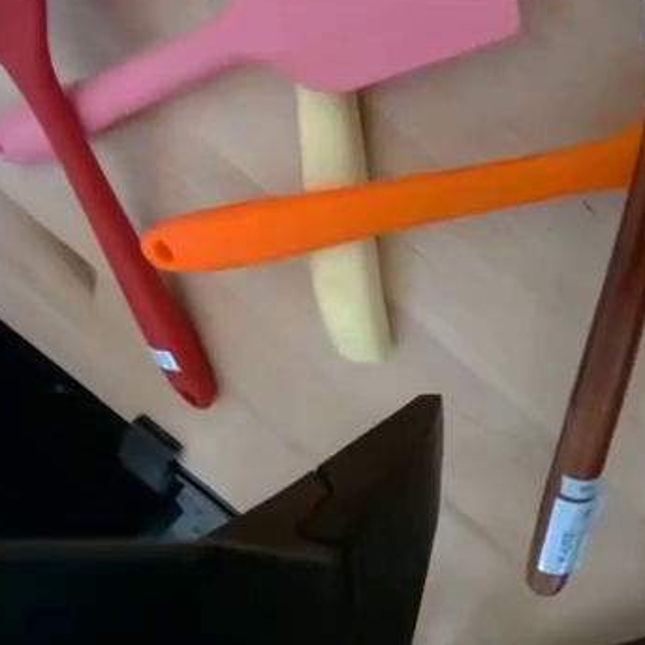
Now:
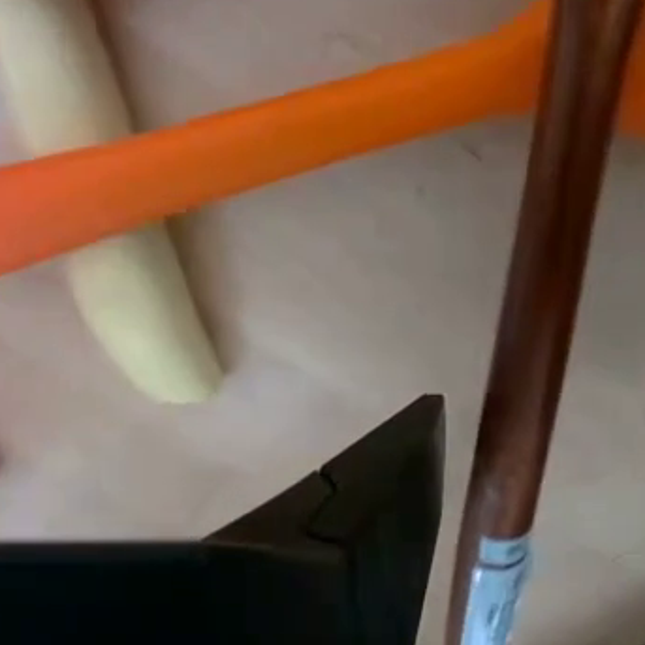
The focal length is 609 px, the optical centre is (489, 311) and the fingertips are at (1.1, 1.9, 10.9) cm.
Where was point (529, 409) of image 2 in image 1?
[606, 383]
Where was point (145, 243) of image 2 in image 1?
[361, 250]
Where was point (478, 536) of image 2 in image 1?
[561, 474]
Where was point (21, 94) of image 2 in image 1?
[310, 153]
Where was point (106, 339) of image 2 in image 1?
[325, 310]
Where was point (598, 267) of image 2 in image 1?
out of view
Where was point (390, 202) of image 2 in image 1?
[528, 236]
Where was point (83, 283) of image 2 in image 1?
[319, 271]
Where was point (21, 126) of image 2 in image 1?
[306, 172]
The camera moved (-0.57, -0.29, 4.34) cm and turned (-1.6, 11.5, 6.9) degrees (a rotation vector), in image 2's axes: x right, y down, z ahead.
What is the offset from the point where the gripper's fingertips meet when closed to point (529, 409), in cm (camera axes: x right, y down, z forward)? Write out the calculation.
In image 1: (606, 383)
Lens distortion: small
Corrected for the turn = (606, 383) rotated by (1.6, -11.5, -6.9) degrees = (489, 358)
Disparity in y = 358 − 409 = -51 px
Pixels from centre = 358 − 311 = 47 px
Depth = (focal length × move down − pixels from centre × move ahead) / disparity = (609 × (-0.29) − 47 × 4.34) / (-51) = (-176.61 − 203.98) / (-51) = -380.59 / (-51) = 7.5 cm
Right of the camera = (x − centre x) × depth / focal length = (529 − 489) × 7.5 / 609 = 0.5 cm
Down from the camera = (y − centre y) × depth / focal length = (409 − 311) × 7.5 / 609 = 1.2 cm
From the fingertips = (right, down, depth) − fingertips = (0.5, 1.2, 7.5) − (1.1, 1.9, 10.9) = (-0.6, -0.7, -3.4) cm
Between the fingers? no
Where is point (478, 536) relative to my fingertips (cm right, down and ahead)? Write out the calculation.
In image 1: (561, 474)
Lens distortion: small
Corrected for the turn = (561, 474) rotated by (1.6, -11.5, -6.9) degrees = (456, 453)
Disparity in y = 453 − 536 = -83 px
Pixels from centre = 453 − 311 = 142 px
Depth = (focal length × move down − pixels from centre × move ahead) / disparity = (609 × (-0.29) − 142 × 4.34) / (-83) = (-176.61 − 616.28) / (-83) = -792.89 / (-83) = 9.6 cm
Right of the camera = (x − centre x) × depth / focal length = (478 − 489) × 9.6 / 609 = -0.2 cm
Down from the camera = (y − centre y) × depth / focal length = (536 − 311) × 9.6 / 609 = 3.5 cm
From the fingertips = (right, down, depth) − fingertips = (-0.2, 3.5, 9.6) − (1.1, 1.9, 10.9) = (-1.3, 1.6, -1.3) cm
Between the fingers? maybe
